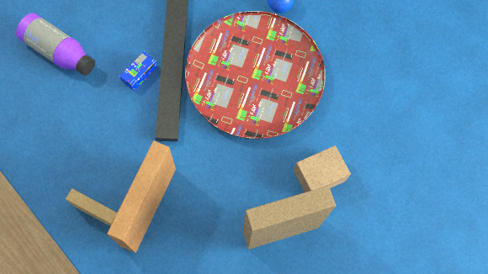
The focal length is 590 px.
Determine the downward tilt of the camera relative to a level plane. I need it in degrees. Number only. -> 71
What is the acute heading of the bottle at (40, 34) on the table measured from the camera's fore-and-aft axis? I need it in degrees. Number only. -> 59
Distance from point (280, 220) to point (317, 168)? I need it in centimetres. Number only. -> 16
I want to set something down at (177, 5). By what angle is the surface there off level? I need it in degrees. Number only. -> 0
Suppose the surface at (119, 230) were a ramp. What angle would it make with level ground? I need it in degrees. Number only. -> 0
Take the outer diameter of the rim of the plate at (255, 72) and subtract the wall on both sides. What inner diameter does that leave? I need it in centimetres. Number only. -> 22
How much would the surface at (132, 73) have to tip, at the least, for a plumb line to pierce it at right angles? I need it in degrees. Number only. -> 0
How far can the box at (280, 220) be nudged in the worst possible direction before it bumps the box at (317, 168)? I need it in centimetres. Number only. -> 2
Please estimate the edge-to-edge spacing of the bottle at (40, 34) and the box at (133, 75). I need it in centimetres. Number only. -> 5
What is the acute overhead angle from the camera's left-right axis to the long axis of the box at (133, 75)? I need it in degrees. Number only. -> 51
